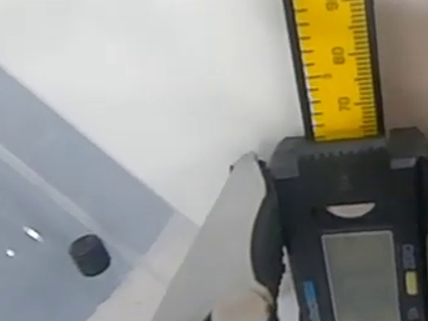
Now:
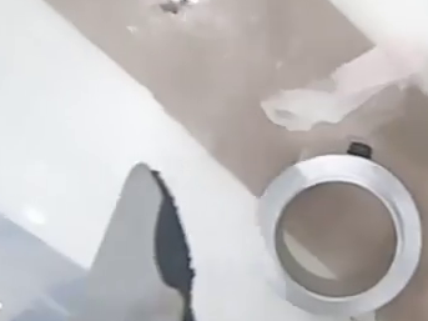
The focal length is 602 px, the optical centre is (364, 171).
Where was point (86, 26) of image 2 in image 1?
out of view
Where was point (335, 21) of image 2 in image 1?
out of view
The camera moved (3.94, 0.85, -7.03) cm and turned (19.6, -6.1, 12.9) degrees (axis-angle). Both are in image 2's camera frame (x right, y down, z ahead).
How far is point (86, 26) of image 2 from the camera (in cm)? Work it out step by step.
In image 1: out of view, so can't triangulate
Estimated depth: about 17.7 cm
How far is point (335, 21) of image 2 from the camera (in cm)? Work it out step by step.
In image 1: out of view, so can't triangulate
Estimated depth: about 17.7 cm
